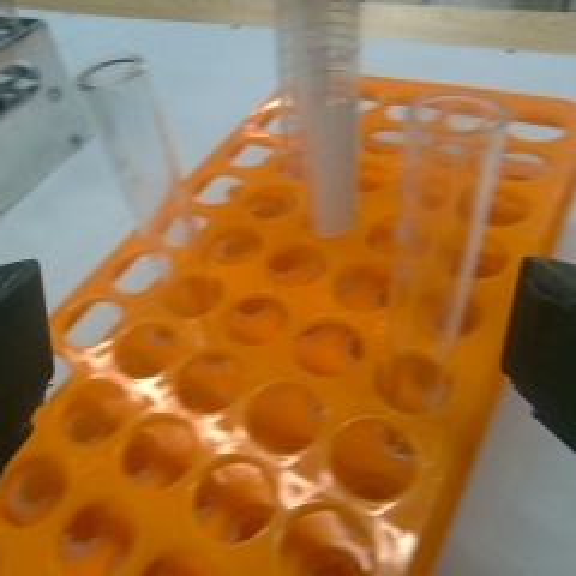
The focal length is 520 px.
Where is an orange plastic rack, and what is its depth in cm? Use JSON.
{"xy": [226, 454], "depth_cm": 12.1}
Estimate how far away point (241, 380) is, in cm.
13.4
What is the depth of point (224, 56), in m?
0.372
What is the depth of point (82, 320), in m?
0.170
